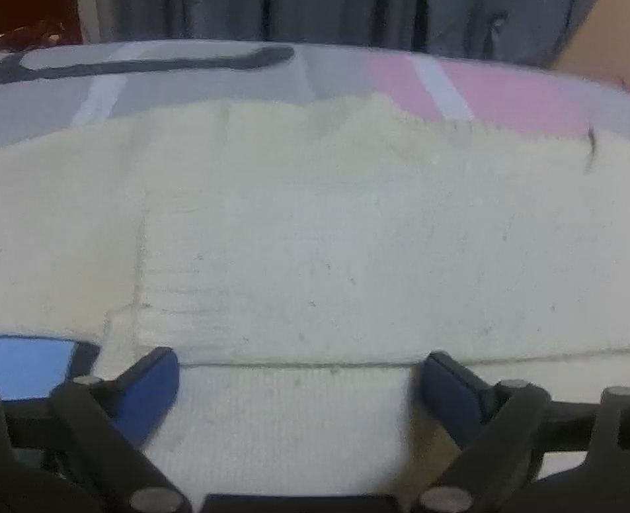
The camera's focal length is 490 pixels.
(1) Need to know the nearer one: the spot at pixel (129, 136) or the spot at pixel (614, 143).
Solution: The spot at pixel (129, 136)
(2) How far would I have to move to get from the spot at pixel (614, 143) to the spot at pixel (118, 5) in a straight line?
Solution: Roughly 1.193 m
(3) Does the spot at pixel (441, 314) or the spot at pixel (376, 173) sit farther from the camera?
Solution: The spot at pixel (376, 173)
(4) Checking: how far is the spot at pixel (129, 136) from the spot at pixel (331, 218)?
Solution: Roughly 0.127 m
